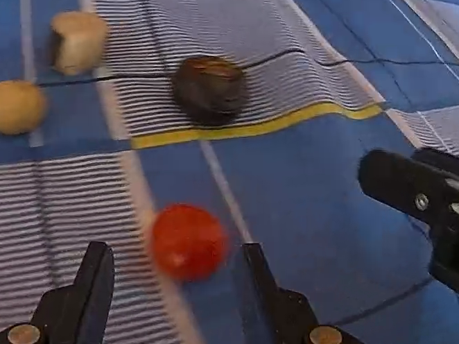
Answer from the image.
Q1. Scanning the image left to right, which of the beige chunk or the dark brown fruit near (209, 89) would the arm reach last?
A1. the dark brown fruit

Q2. Tap the beige chunk on its left side, camera view. Does the beige chunk end up closer or farther, relative to the red round fruit near (188, 240)?
A2. closer

Q3. To get the small tan round fruit near (13, 107) sliding away from the dark brown fruit near (209, 89), which side of it do I hit, left or right, camera view?
A3. right

Q4. Which side of the small tan round fruit near (13, 107) is the red round fruit near (188, 240) on, left or right?
A4. right

